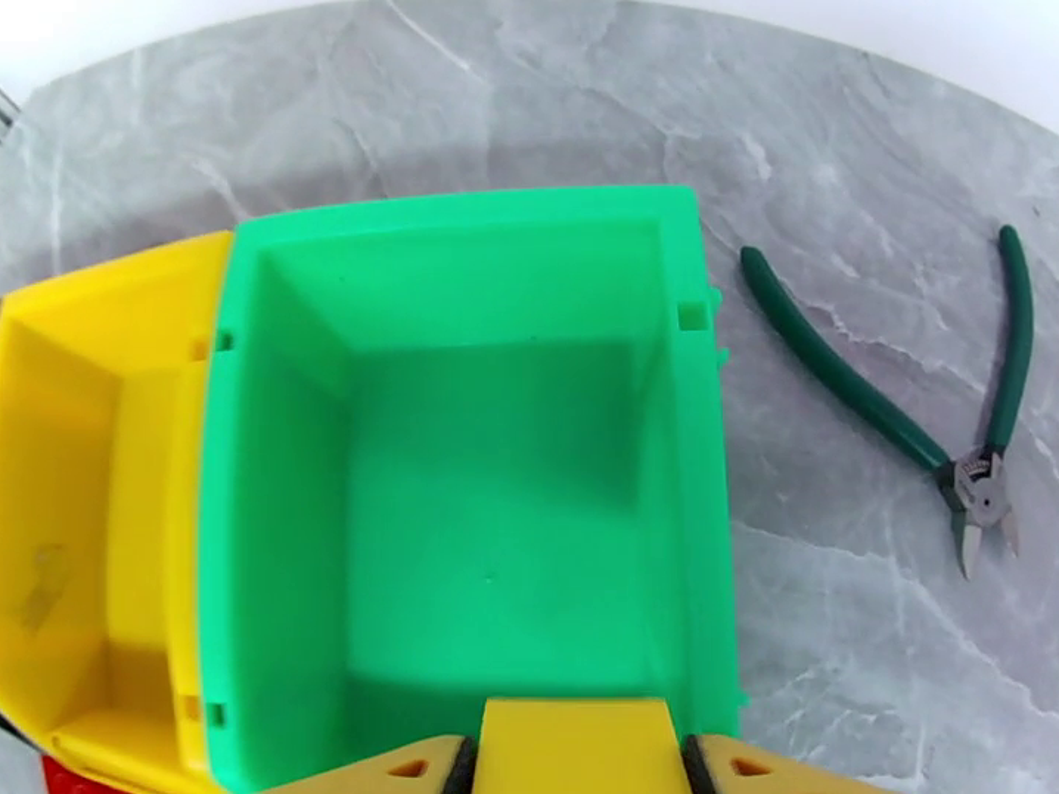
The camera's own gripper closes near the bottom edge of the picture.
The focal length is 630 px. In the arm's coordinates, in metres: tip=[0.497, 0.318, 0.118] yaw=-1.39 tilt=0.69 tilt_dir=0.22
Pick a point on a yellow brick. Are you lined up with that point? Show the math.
Yellow brick: pixel (573, 760)
Going straight down, the gripper lands at: (587, 762)
Gap right in the image ~ -0.003 m
Gap up in the image ~ 0.003 m
Image right, in the arm's axes = (cos(yaw), sin(yaw)) = (cos(-1.39), sin(-1.39)) = (0.180, -0.984)
Image up, in the arm's axes = (-sin(yaw), cos(yaw)) = (0.984, 0.180)
Move = gap right * image right + gap up * image up = -0.003 * (0.180, -0.984) + 0.003 * (0.984, 0.180) = (0.002, 0.003) m
Goal = tip + move = (0.497, 0.318) + (0.002, 0.003) = (0.499, 0.321) m
Length of the move = sqrt(0.002**2 + 0.003**2) = 0.004 m
Lined up (within 0.02 m)? 0.004 < 0.02, so yes
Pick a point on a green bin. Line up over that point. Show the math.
Green bin: pixel (263, 443)
Going straight down, the gripper lands at: (587, 762)
Gap right in the image ~ -0.081 m
Gap up in the image ~ 0.063 m
Image right, in the arm's axes = (cos(yaw), sin(yaw)) = (cos(-1.39), sin(-1.39)) = (0.180, -0.984)
Image up, in the arm's axes = (-sin(yaw), cos(yaw)) = (0.984, 0.180)
Move = gap right * image right + gap up * image up = -0.081 * (0.180, -0.984) + 0.063 * (0.984, 0.180) = (0.047, 0.091) m
Goal = tip + move = (0.497, 0.318) + (0.047, 0.091) = (0.544, 0.409) m
Length of the move = sqrt(0.047**2 + 0.091**2) = 0.102 m
Lined up to begin with (within 0.02 m)? 0.102 >= 0.02, so no
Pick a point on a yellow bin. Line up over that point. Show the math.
Yellow bin: pixel (71, 489)
Going straight down, the gripper lands at: (587, 762)
Gap right in the image ~ -0.201 m
Gap up in the image ~ 0.055 m
Image right, in the arm's axes = (cos(yaw), sin(yaw)) = (cos(-1.39), sin(-1.39)) = (0.180, -0.984)
Image up, in the arm's axes = (-sin(yaw), cos(yaw)) = (0.984, 0.180)
Move = gap right * image right + gap up * image up = -0.201 * (0.180, -0.984) + 0.055 * (0.984, 0.180) = (0.018, 0.208) m
Goal = tip + move = (0.497, 0.318) + (0.018, 0.208) = (0.515, 0.526) m
Length of the move = sqrt(0.018**2 + 0.208**2) = 0.209 m
Lined up to begin with (within 0.02 m)? 0.209 >= 0.02, so no
